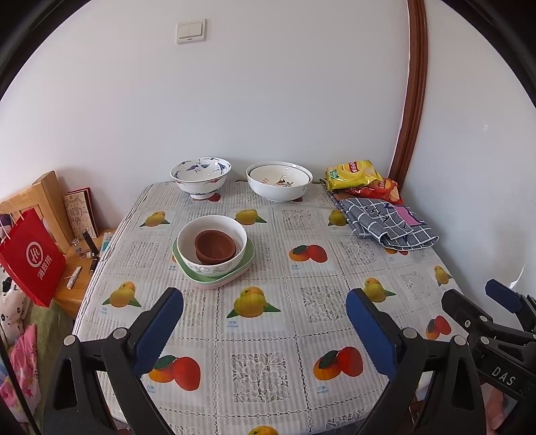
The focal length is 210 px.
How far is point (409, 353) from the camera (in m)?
0.05
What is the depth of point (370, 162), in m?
0.60
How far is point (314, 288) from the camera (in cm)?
36.6
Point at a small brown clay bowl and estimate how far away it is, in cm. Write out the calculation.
Location: (214, 247)
Edges: (195, 250), (234, 242)
Apparent span = √((234 - 195)² + (250 - 242)²) = 40 px
Actual span ≈ 7.0 cm
Depth = focal length × actual span / apparent span = 210 × 7.0 / 40 = 36.8 cm
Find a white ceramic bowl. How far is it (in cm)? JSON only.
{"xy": [224, 224], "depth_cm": 38.5}
